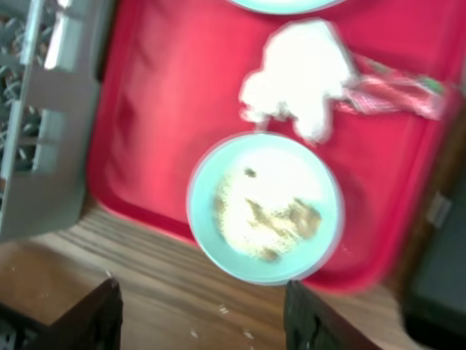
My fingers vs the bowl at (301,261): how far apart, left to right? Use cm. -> 8.5 cm to the right
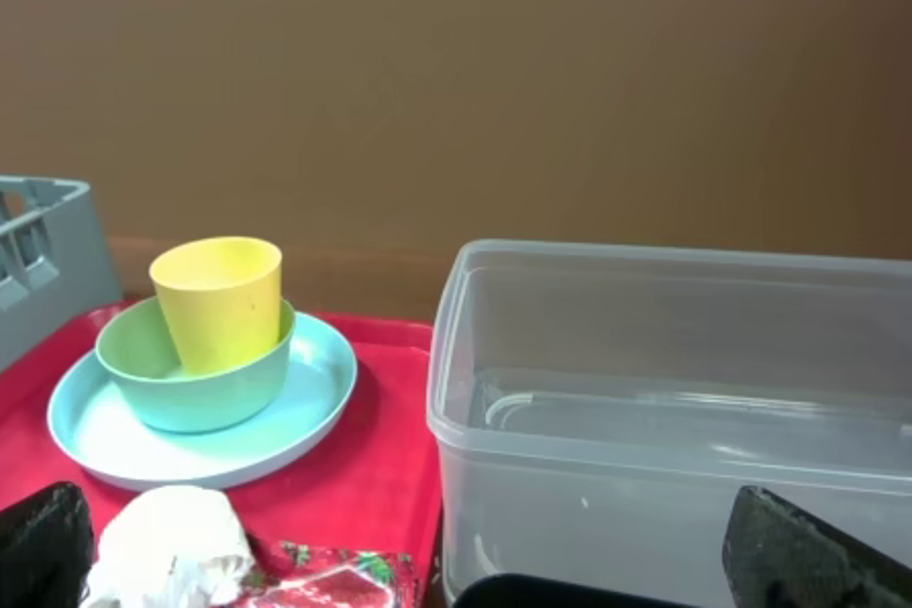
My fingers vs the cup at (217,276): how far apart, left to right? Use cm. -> 11.7 cm to the left
